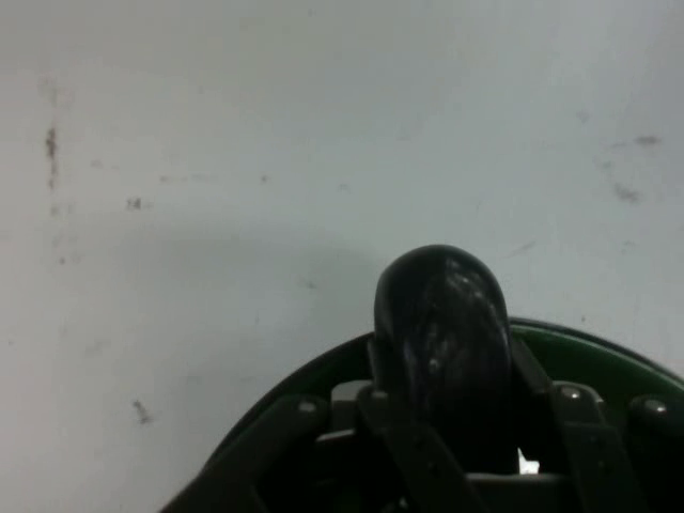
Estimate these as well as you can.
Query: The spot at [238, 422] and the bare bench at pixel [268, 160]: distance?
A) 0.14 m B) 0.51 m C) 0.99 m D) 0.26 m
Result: A)
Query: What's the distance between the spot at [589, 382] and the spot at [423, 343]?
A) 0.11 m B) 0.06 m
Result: A)
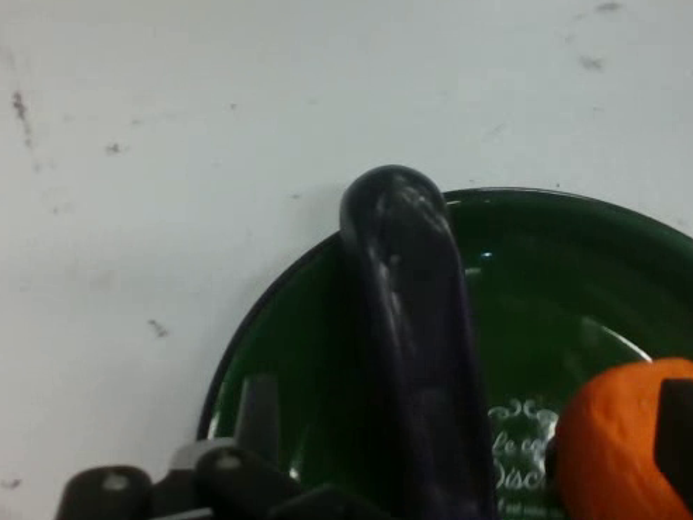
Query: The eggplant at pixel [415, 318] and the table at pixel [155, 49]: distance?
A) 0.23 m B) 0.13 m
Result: A)
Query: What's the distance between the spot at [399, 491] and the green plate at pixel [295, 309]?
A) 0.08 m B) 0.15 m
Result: A)
